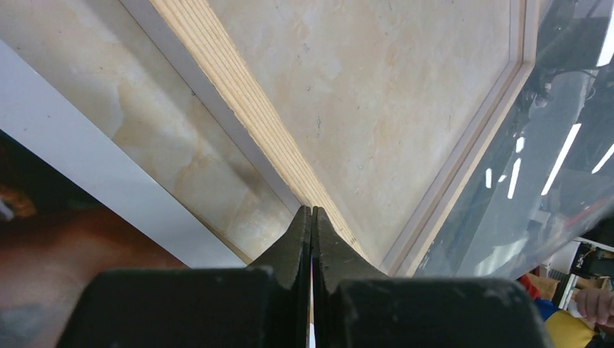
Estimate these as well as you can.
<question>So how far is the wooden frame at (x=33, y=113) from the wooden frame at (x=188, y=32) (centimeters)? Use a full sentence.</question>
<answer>Taking depth into account, the wooden frame at (x=33, y=113) and the wooden frame at (x=188, y=32) are 4.9 cm apart.</answer>
